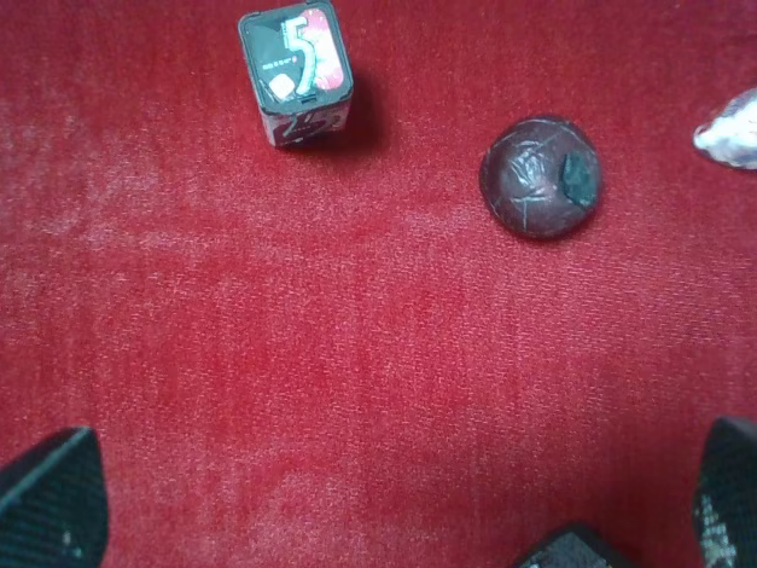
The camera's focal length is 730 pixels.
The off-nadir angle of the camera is 6°.
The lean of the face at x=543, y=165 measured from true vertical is 83°.
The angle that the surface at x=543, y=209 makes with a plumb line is 54°.
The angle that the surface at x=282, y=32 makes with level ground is 3°.
